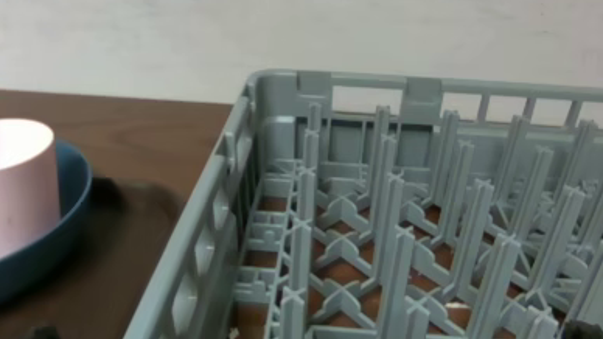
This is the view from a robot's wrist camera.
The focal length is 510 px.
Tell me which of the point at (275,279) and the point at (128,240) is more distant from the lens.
the point at (128,240)

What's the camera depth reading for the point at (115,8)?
about 56.5 centimetres

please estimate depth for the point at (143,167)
about 47.6 centimetres

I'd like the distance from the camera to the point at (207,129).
about 54.9 centimetres

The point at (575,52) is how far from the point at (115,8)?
about 50.4 centimetres

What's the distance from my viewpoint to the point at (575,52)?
about 53.8 centimetres

